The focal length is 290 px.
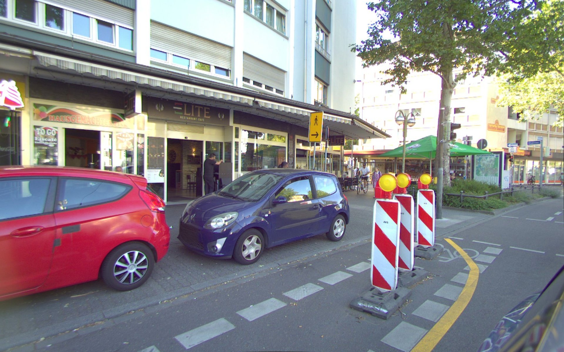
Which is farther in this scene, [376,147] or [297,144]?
[376,147]

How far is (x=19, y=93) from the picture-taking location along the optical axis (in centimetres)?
706

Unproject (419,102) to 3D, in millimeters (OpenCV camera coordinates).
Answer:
(15568, -7394, 32055)

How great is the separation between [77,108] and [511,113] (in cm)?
4094

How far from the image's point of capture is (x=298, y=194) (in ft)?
19.8

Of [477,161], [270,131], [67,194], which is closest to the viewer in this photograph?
[67,194]

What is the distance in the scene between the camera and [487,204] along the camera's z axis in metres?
10.6

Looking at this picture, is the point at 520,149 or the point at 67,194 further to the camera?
the point at 520,149

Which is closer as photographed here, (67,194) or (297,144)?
(67,194)

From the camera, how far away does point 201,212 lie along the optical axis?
469cm

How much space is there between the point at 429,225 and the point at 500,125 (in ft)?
98.3

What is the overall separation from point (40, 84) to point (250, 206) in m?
6.78

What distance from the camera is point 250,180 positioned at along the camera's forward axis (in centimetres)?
556

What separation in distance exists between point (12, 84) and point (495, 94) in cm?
3672

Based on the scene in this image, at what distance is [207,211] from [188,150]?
41.9 feet

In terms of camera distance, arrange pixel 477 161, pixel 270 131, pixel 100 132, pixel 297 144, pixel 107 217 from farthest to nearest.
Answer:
1. pixel 477 161
2. pixel 297 144
3. pixel 270 131
4. pixel 100 132
5. pixel 107 217

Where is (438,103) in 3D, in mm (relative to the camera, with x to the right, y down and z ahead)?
(17075, -7146, 31126)

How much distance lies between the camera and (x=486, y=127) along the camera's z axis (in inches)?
1144

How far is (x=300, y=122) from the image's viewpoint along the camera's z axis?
44.6 ft

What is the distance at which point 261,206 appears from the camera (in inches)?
187

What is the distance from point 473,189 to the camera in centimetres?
1203

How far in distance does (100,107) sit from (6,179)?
6.12 meters

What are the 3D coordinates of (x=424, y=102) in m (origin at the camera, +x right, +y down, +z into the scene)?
(15.94, -7.39, 31.83)
